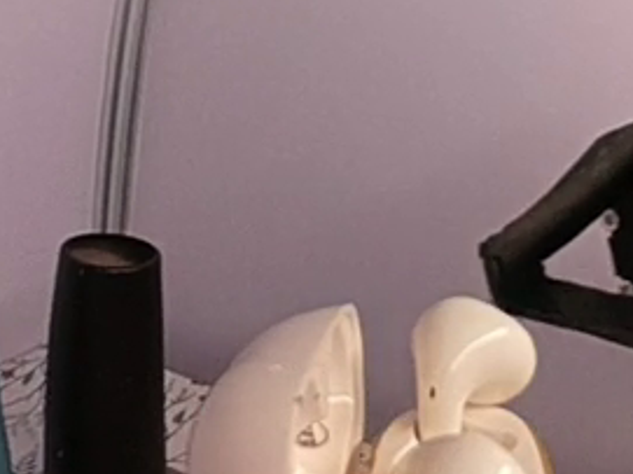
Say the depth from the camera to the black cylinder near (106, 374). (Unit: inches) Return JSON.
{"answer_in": 20.8}
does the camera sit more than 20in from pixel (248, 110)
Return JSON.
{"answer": true}
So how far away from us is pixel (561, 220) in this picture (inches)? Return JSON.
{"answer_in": 7.2}
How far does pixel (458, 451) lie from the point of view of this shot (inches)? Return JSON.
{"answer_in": 3.0}
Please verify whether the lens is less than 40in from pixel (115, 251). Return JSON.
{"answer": true}
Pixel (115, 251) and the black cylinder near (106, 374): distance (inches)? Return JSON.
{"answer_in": 3.3}
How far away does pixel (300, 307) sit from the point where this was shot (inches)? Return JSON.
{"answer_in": 31.8}
